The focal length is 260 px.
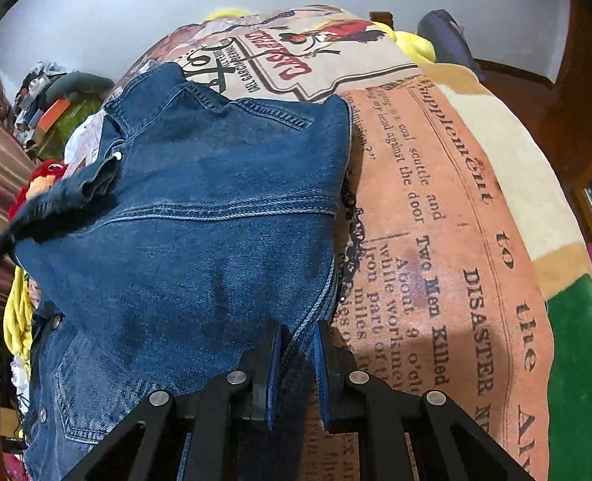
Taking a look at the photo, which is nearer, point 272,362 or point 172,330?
point 272,362

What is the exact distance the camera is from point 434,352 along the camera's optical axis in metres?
0.103

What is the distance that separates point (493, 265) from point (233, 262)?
143 mm

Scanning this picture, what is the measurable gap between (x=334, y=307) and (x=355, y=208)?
6.4cm

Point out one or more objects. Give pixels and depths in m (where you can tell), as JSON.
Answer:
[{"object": "dark bag", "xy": [444, 39]}, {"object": "sleeve", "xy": [87, 184]}, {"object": "newspaper-print blanket", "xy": [440, 213], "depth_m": 0.134}, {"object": "blue denim jacket", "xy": [195, 230], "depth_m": 0.142}]

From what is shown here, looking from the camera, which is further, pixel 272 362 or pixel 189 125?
pixel 189 125

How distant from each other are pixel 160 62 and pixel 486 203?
73.0cm

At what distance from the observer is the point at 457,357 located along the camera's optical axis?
97 mm

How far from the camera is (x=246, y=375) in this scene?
0.074m

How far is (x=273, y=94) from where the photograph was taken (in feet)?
0.792

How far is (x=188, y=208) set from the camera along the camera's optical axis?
0.498ft

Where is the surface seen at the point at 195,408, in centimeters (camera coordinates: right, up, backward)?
(-3.1, -5.0, -6.1)

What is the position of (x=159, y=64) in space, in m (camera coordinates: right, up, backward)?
(-0.346, 0.462, -0.470)

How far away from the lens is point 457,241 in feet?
0.406

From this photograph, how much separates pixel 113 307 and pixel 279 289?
10.3 centimetres

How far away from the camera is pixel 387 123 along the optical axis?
181 millimetres

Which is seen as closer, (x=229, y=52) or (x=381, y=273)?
(x=381, y=273)

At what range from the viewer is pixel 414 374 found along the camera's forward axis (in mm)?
102
